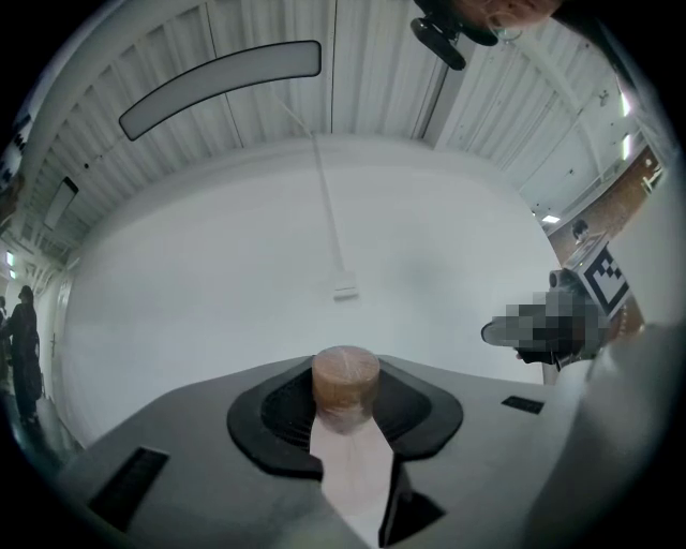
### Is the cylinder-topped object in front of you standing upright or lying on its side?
It looks like it is standing upright.

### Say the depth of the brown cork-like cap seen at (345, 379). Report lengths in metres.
0.074

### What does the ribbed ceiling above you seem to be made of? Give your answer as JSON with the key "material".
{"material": "corrugated metal"}

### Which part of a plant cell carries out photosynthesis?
The chloroplast

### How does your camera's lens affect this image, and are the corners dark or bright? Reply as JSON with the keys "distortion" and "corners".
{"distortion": "strong fisheye curvature", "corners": "dark"}

